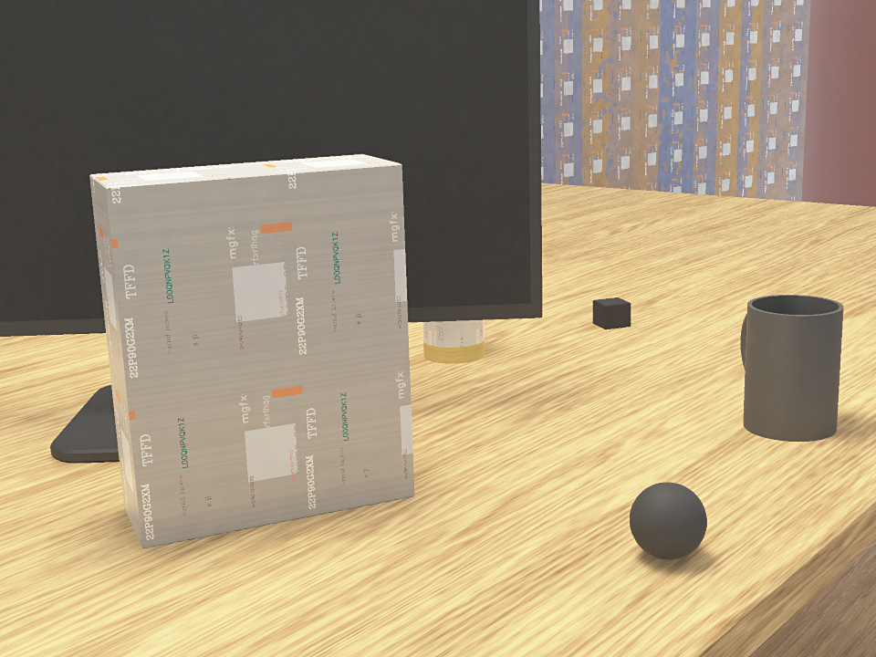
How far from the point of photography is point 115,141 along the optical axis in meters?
0.861

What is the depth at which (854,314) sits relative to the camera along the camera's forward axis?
1.184 metres

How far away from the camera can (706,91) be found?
5.420m

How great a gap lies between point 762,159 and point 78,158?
5.270 meters

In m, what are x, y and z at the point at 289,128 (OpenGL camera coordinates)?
(-0.108, 0.146, -0.861)

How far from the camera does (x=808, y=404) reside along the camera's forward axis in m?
0.829

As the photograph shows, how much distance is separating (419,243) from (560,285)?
499 mm

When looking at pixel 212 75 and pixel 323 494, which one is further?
pixel 212 75

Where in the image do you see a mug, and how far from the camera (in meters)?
(791, 367), 0.823 meters

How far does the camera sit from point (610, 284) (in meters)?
1.354

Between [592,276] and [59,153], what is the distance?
0.708 m

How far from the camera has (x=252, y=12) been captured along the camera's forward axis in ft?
2.756

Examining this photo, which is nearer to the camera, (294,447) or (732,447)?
(294,447)

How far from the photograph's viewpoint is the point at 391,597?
2.057 feet

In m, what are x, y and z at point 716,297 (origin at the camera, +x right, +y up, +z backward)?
(0.301, 0.033, -1.272)

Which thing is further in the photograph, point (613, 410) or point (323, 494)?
point (613, 410)

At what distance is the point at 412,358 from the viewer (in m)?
1.078

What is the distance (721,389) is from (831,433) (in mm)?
129

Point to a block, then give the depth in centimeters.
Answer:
[611,313], 115.2 centimeters
